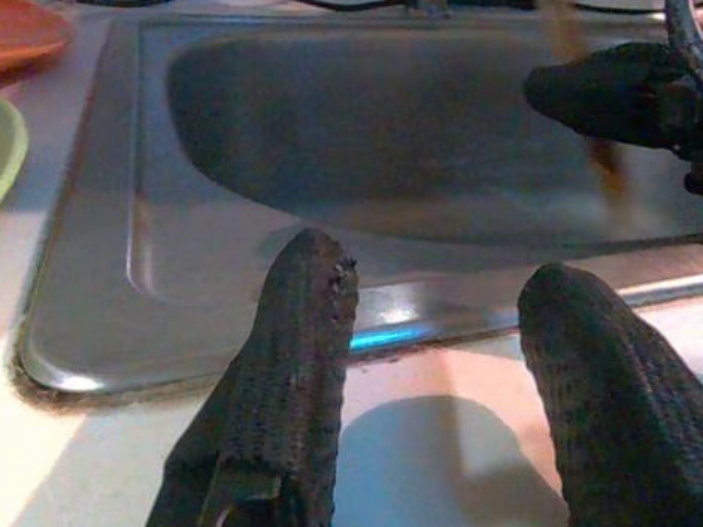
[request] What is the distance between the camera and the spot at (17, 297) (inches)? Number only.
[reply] 5.8
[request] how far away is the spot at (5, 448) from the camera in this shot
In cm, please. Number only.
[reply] 11.0
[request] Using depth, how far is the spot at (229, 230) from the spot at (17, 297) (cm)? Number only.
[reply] 5.7
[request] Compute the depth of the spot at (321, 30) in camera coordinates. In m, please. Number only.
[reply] 0.449
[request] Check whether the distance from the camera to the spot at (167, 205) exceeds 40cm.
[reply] no
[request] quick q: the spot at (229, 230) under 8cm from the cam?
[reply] no
